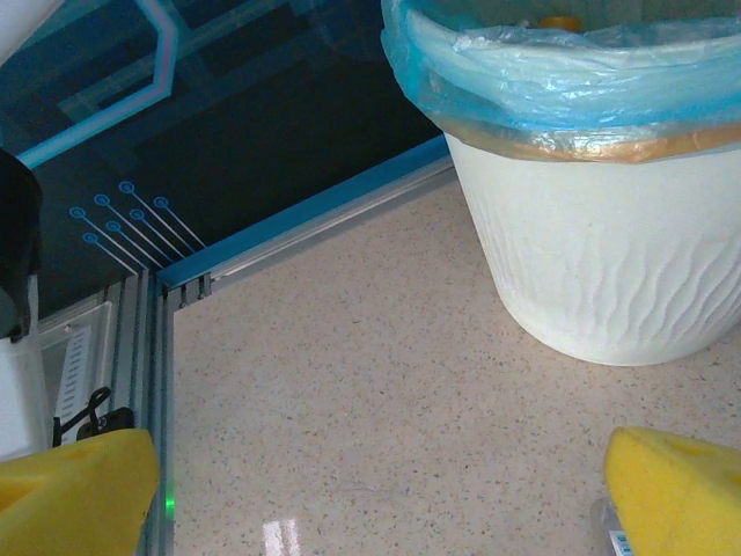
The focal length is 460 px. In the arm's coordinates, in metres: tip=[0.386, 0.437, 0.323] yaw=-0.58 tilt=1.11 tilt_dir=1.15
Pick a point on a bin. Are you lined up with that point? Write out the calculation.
Bin: pixel (591, 232)
Where the gripper would land if lowered straight down: below the picture
Error right in the picture ≈ 0.081 m
Error up in the picture ≈ 0.127 m
Picture right, in the arm's axes = (cos(yaw), sin(yaw)) = (cos(-0.58), sin(-0.58)) = (0.836, -0.548)
Picture up, in the arm's axes = (-sin(yaw), cos(yaw)) = (0.548, 0.836)
Move = error right × picture right + error up × picture up = 0.081 × (0.836, -0.548) + 0.127 × (0.548, 0.836) = (0.137, 0.062) m
Goal = tip + move = (0.386, 0.437) + (0.137, 0.062) = (0.523, 0.499) m
Distance to move = √(0.137² + 0.062²) = 0.150 m
Lined up (within 0.02 m)? 0.150 ≥ 0.02, so no
